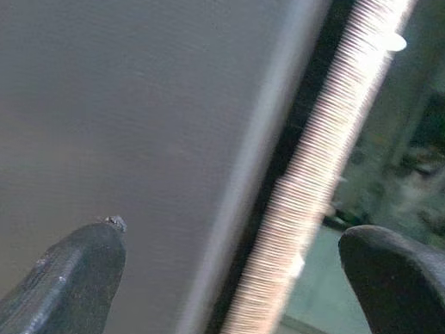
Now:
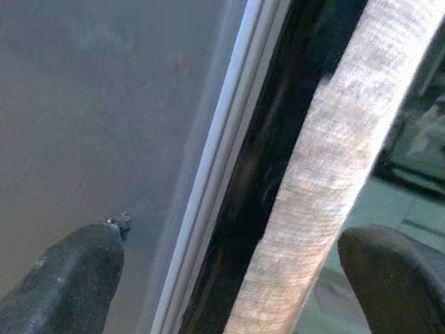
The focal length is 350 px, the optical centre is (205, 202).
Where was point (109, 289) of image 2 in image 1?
on the gripper
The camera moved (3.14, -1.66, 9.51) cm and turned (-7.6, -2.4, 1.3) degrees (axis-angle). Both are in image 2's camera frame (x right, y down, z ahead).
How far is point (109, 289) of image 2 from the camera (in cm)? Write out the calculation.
Same point in image 1: it moves with the camera, so can't triangulate
Estimated depth ≈ 9.0 cm
